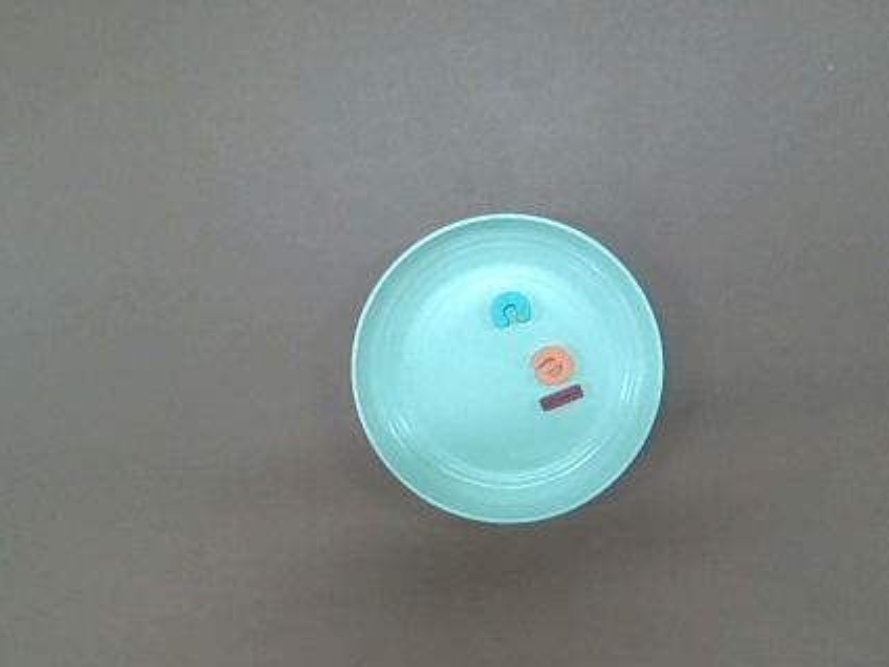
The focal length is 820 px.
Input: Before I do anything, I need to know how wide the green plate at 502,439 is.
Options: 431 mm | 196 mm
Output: 196 mm
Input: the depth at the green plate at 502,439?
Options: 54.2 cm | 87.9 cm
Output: 54.2 cm
